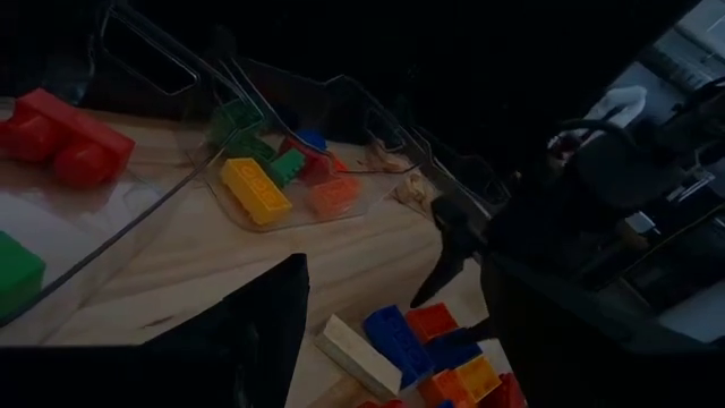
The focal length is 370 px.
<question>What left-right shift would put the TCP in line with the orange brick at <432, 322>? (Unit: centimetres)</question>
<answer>right 5.6</answer>
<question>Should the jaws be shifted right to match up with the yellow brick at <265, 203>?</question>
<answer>nope</answer>
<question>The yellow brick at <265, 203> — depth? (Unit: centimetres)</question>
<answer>33.5</answer>
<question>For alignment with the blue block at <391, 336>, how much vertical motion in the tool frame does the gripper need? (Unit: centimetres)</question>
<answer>down 16.4</answer>
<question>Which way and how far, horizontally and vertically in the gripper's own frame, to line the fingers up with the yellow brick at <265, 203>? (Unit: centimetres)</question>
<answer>left 10.2; down 5.5</answer>
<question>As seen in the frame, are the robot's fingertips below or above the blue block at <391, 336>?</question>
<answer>above</answer>
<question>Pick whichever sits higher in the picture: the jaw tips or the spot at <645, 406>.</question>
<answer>the jaw tips</answer>
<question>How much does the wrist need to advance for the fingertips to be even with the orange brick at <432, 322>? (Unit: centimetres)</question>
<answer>21.1</answer>
